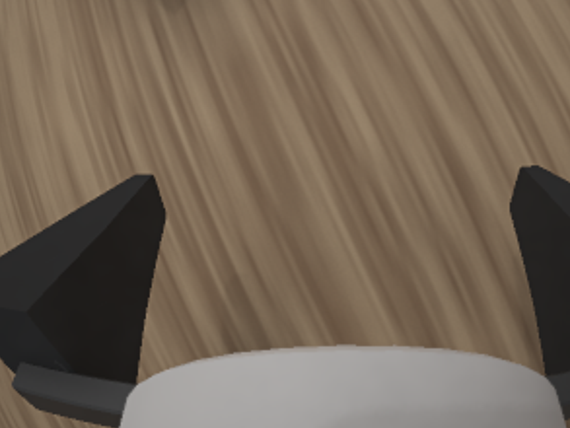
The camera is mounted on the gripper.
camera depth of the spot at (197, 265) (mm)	148
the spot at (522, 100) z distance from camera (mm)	123
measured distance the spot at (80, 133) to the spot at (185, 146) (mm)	46
